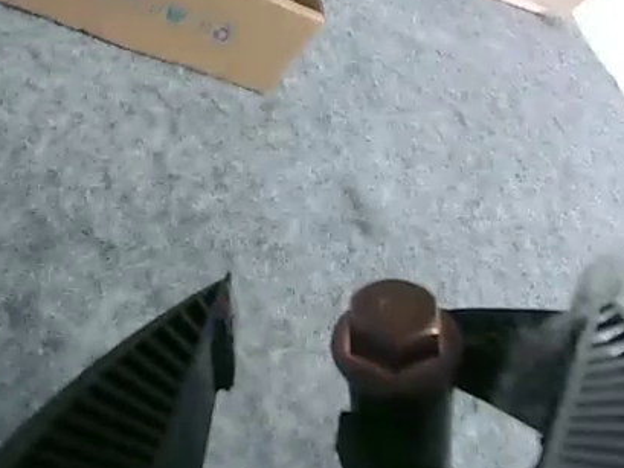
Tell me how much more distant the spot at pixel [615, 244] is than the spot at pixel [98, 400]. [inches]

roughly 14.1 inches

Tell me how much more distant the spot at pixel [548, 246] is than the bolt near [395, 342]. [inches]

roughly 11.5 inches

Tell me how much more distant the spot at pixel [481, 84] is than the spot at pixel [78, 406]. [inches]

roughly 14.8 inches

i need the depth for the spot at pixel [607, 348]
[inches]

roughly 4.4 inches

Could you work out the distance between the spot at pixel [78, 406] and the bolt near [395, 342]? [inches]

roughly 1.9 inches

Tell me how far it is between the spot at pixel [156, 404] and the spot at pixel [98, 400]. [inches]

roughly 0.3 inches

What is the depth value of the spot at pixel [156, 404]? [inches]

roughly 3.8 inches

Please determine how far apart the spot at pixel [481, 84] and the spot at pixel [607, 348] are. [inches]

roughly 15.0 inches

